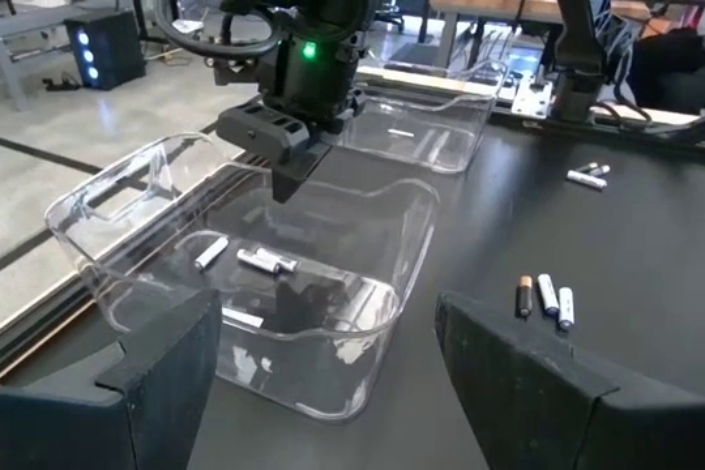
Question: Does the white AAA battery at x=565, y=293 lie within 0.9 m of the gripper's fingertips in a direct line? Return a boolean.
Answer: true

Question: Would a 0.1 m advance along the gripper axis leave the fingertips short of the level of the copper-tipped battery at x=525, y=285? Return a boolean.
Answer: true

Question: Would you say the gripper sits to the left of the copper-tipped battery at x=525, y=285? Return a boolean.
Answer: true

